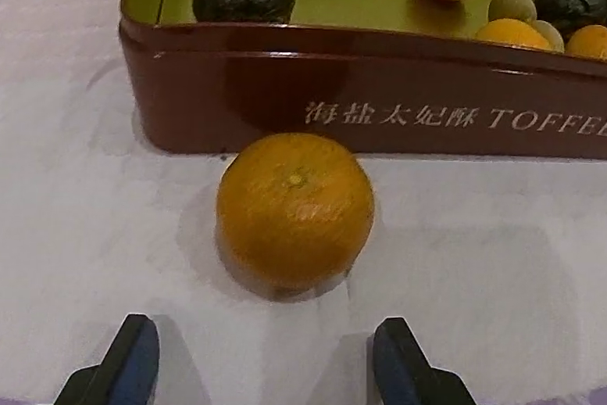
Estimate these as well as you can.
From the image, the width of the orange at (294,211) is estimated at 3.9 cm.
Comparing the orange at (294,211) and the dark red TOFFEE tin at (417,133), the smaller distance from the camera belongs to the orange.
